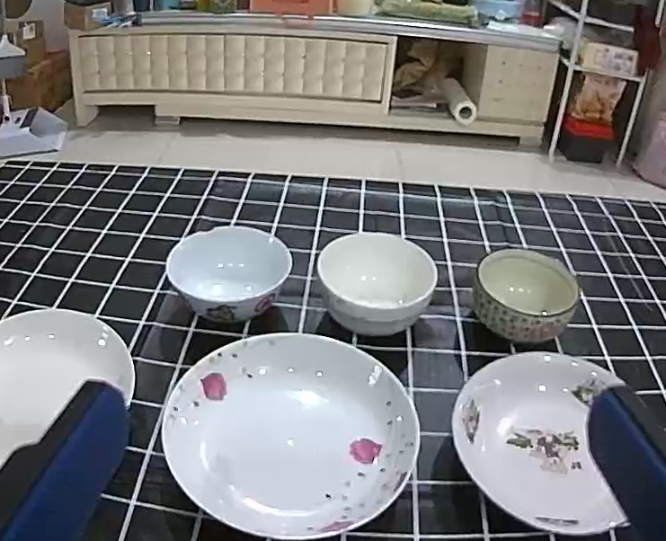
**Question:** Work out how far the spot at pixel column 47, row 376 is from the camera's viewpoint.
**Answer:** 42.2 cm

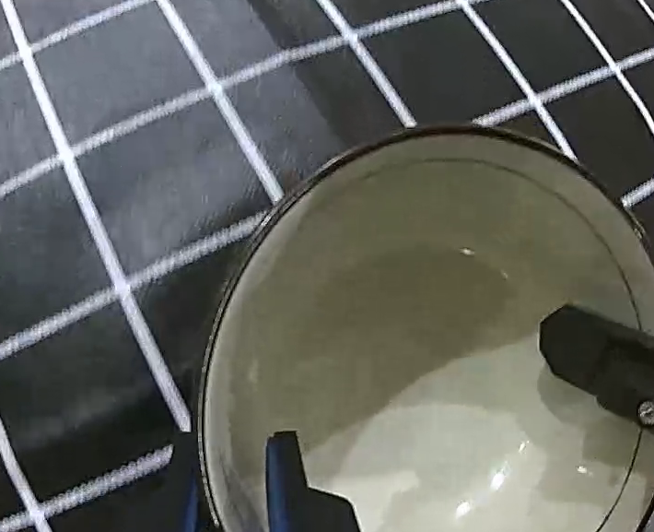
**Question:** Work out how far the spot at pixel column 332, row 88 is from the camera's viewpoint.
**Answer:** 17.7 cm

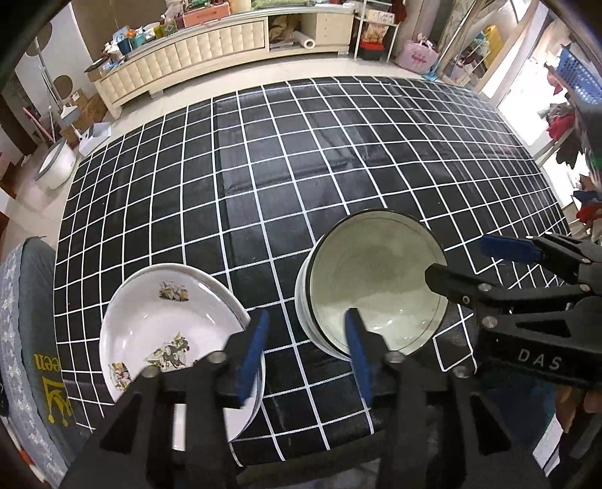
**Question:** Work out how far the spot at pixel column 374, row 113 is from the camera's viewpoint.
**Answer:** 36.8 cm

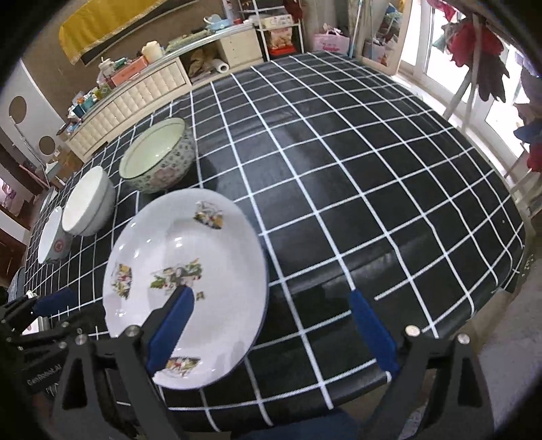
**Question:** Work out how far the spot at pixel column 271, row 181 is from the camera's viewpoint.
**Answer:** 21.3 cm

